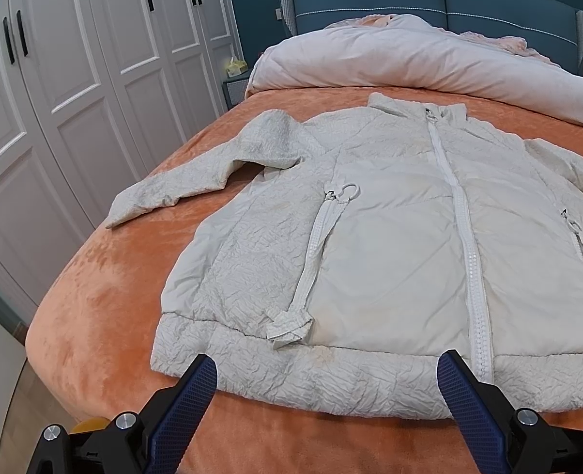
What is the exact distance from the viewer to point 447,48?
79.9 centimetres

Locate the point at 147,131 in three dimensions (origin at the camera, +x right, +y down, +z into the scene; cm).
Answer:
(-72.4, -53.9, 131.0)

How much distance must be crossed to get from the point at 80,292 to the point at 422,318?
1.517 ft

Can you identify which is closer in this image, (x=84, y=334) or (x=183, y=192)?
(x=84, y=334)

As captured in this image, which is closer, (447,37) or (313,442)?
(313,442)

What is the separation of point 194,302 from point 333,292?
127 mm

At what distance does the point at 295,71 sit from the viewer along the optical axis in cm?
105.3

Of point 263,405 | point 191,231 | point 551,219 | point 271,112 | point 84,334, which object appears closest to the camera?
point 263,405

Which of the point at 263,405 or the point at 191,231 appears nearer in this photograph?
the point at 263,405

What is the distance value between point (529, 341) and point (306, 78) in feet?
3.75

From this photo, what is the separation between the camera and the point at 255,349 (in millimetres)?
219

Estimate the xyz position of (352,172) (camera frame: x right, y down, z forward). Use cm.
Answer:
(8.0, -8.8, 39.4)

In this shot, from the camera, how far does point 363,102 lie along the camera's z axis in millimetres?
806

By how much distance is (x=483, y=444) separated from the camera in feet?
0.18

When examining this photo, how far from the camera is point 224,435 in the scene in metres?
0.20

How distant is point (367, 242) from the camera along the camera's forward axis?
0.894ft

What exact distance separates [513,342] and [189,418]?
21.3 centimetres

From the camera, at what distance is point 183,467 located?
18.2 cm

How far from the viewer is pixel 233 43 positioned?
6.031 ft

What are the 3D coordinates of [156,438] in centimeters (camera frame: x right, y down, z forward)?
(-3.9, 5.1, 6.1)

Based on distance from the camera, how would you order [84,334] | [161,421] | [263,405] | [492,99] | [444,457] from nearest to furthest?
[161,421]
[444,457]
[263,405]
[84,334]
[492,99]

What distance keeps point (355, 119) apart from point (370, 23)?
1.30m

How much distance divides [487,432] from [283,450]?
175 millimetres
